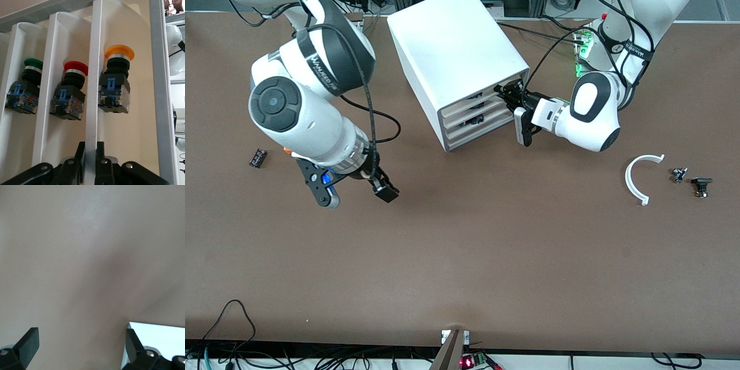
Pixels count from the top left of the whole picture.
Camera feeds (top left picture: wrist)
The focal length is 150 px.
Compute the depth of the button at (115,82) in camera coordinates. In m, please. I'd estimate 0.165 meters.
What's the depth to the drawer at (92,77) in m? About 0.160 meters from the camera.
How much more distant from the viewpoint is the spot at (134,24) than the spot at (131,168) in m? Around 0.107 meters, I think.
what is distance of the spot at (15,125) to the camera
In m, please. I'd estimate 0.212 meters.
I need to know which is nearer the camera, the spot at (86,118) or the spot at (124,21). Going with the spot at (86,118).
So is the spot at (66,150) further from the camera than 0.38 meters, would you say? No
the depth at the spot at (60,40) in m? Around 0.211 meters.
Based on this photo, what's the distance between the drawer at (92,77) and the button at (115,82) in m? Close to 0.026 meters.
